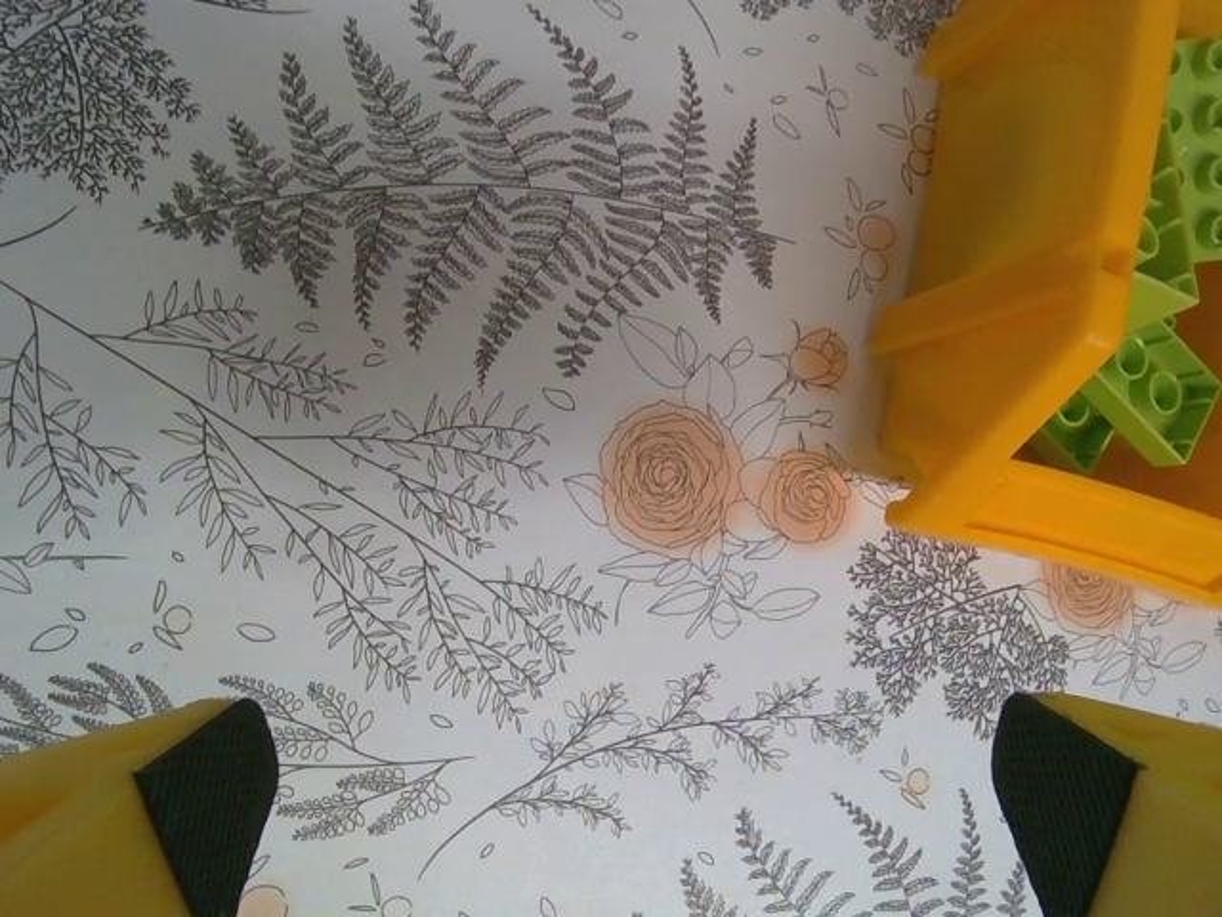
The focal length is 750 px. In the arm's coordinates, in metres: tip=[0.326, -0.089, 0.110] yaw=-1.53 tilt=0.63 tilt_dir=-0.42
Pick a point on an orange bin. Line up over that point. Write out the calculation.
Orange bin: pixel (1012, 314)
Where the gripper would land: (511, 637)
Error right in the image ≈ 0.099 m
Error up in the image ≈ 0.071 m
Image right, in the arm's axes = (cos(yaw), sin(yaw)) = (cos(-1.53), sin(-1.53)) = (0.041, -0.999)
Image up, in the arm's axes = (-sin(yaw), cos(yaw)) = (0.999, 0.041)
Move = error right × image right + error up × image up = 0.099 × (0.041, -0.999) + 0.071 × (0.999, 0.041) = (0.075, -0.096) m
New position = tip + move = (0.326, -0.089) + (0.075, -0.096) = (0.401, -0.185) m
Distance to move = √(0.075² + (-0.096)²) = 0.122 m
Already lined up (within 0.02 m)? 0.122 ≥ 0.02, so no
